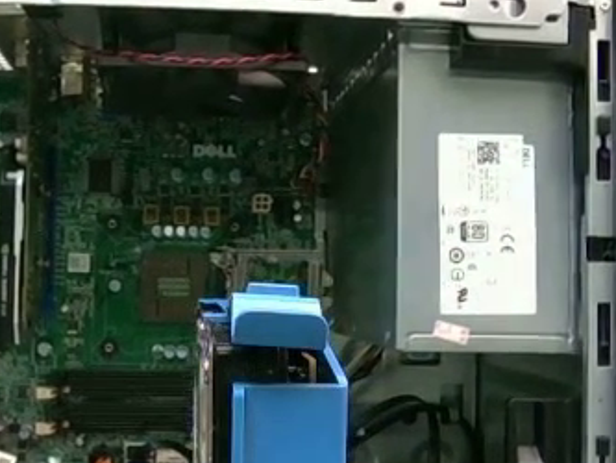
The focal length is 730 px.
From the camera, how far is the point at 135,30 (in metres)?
0.309

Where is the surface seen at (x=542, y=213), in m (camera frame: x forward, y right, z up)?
(0.333, 0.101, 0.007)

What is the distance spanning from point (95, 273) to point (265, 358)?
0.328m

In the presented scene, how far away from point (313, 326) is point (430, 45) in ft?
0.758

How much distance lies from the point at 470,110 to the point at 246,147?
0.163m

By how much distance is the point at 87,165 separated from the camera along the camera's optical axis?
435 mm

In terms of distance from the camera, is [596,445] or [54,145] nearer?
[596,445]

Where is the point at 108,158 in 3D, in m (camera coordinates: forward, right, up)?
(0.436, -0.122, 0.044)

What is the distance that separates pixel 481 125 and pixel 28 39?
0.741 feet

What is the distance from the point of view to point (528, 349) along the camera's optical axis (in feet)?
1.074

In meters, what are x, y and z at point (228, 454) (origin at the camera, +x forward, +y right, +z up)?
(0.121, -0.013, -0.038)

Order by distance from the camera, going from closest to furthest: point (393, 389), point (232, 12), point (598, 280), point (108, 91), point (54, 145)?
point (232, 12) → point (598, 280) → point (108, 91) → point (54, 145) → point (393, 389)

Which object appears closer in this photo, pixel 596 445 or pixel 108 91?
pixel 596 445

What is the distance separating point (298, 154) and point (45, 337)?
0.191 m

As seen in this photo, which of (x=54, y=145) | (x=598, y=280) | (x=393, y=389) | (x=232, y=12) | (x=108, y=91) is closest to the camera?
(x=232, y=12)

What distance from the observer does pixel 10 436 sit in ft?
1.351

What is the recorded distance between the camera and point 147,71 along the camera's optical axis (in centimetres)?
31.6

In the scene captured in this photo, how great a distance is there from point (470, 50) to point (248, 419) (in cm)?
24.6

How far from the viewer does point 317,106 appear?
1.521 ft

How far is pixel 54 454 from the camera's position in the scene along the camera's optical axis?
415 millimetres

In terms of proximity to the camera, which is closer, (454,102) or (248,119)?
(454,102)

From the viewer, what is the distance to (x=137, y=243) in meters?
0.437

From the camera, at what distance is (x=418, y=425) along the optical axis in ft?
1.546
